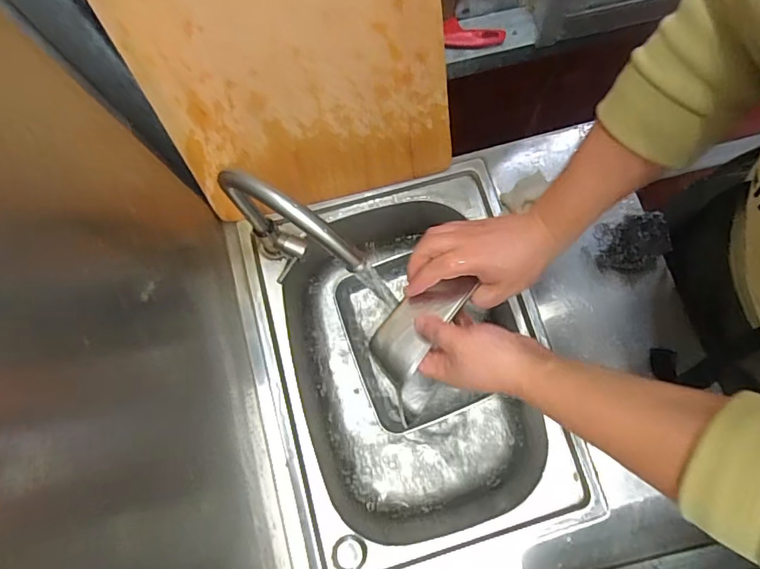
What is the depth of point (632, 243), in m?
0.64
